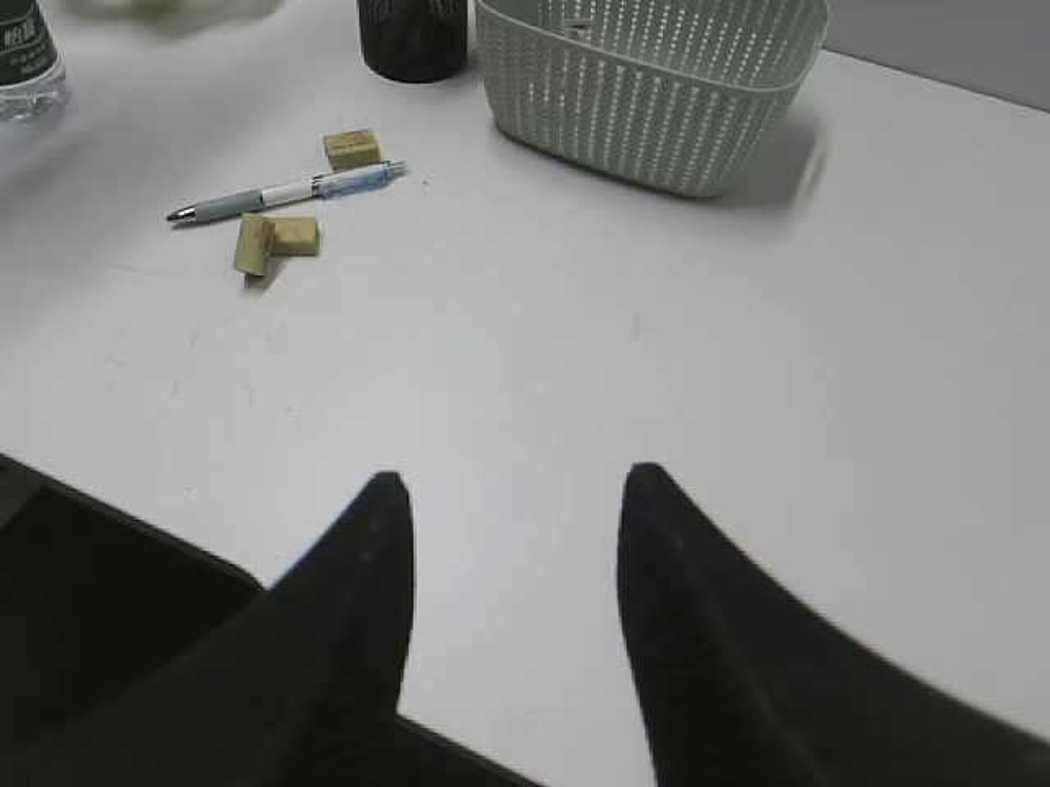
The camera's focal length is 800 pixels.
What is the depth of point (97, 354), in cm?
41.5
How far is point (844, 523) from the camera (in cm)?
38.0
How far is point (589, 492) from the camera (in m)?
0.382
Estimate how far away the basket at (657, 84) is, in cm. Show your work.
True size ≈ 19.1 cm
Edge pixels: (488, 100), (794, 100)
Size in pixels = 794 - 488 = 306 px
Distance = focal length * true size / size in pixels = 800 * 19.1 / 306 = 49.9 cm
